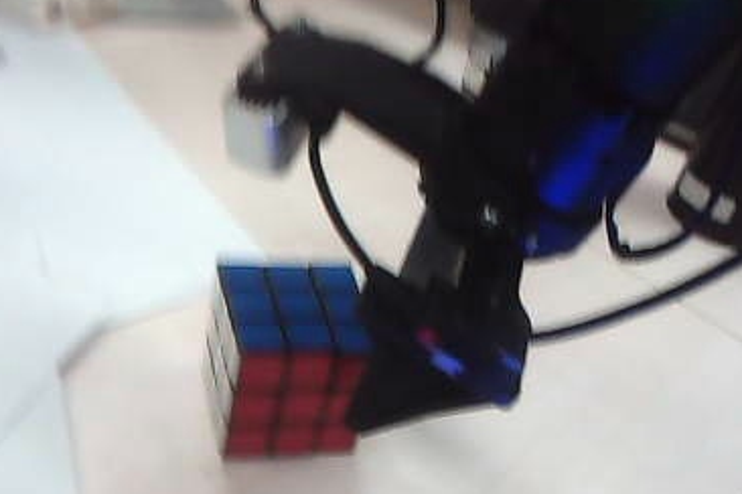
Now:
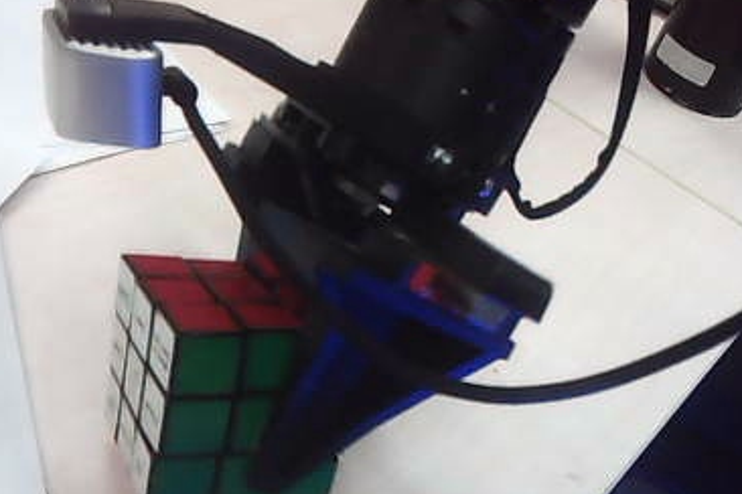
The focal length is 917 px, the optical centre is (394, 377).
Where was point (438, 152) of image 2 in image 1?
moved
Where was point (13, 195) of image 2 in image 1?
[77, 352]
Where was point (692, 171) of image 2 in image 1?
[719, 304]
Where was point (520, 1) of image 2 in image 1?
moved
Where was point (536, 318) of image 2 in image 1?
moved
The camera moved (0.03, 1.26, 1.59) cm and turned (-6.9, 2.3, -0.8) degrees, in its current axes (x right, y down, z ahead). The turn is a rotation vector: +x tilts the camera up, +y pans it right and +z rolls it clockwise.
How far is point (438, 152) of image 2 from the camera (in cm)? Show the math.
In image 1: it moved, so can't triangulate
Depth: about 24.1 cm
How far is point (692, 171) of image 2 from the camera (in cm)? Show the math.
In image 1: (719, 304)
Lens distortion: small
With the camera's turn undone = (719, 304) rotated by (6.9, -2.3, 0.8) degrees = (685, 197)
Disparity in y = 197 - 171 = 26 px
Pixels from centre = 197 - 377 = -180 px
Depth = (focal length * move down - pixels from centre * move ahead) / disparity = (917 * 1.26 - (-180) * 1.59) / 26 = (1155.42 - (-286.2)) / 26 = 1441.62 / 26 = 55.4 cm
